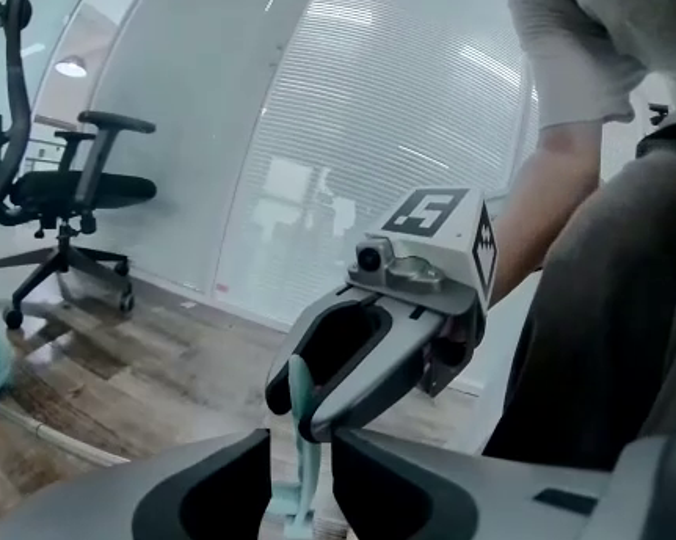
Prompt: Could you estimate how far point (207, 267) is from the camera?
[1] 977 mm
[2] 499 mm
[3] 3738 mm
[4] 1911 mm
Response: [1] 977 mm

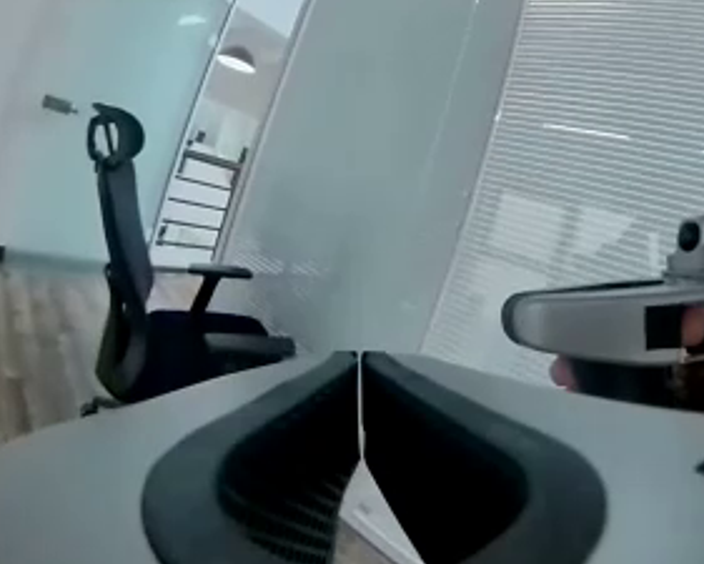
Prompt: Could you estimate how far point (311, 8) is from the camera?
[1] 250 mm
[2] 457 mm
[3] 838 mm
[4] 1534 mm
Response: [4] 1534 mm

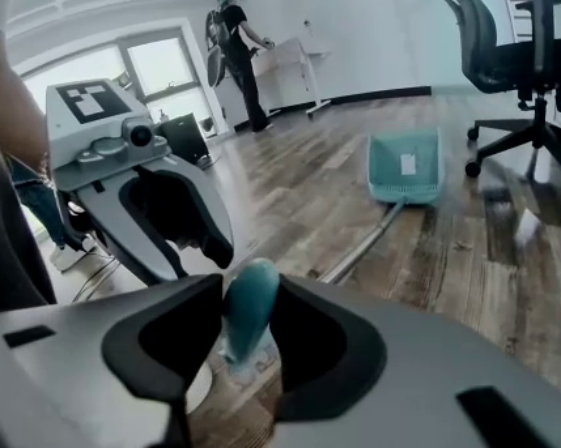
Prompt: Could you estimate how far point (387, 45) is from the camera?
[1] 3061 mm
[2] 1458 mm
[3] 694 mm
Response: [2] 1458 mm

